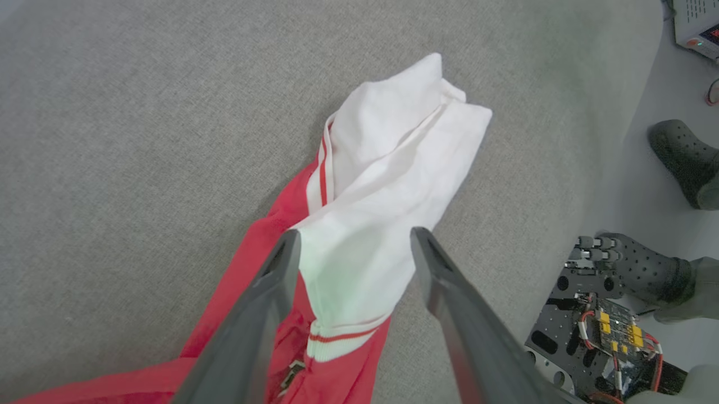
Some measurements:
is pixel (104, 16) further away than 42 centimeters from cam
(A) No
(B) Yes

(A)

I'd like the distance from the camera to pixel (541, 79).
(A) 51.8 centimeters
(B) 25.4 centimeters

(B)

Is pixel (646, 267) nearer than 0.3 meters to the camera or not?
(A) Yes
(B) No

(B)

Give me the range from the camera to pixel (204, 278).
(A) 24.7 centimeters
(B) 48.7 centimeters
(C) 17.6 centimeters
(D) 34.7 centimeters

(C)

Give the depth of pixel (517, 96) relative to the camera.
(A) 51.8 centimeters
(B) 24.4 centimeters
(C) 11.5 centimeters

(B)

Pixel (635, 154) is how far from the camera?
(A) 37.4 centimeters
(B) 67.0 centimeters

(B)

